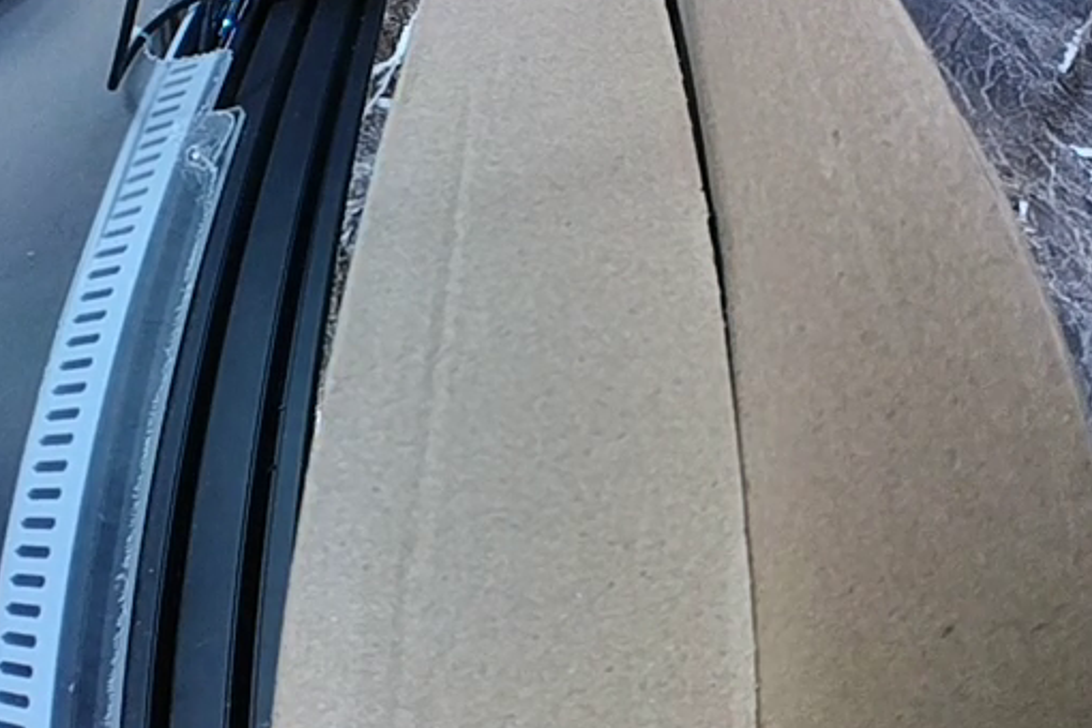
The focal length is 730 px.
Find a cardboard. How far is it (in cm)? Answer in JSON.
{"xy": [519, 666], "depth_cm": 6.8}
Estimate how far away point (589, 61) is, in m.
0.117
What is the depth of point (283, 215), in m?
0.272
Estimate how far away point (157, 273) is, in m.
0.268
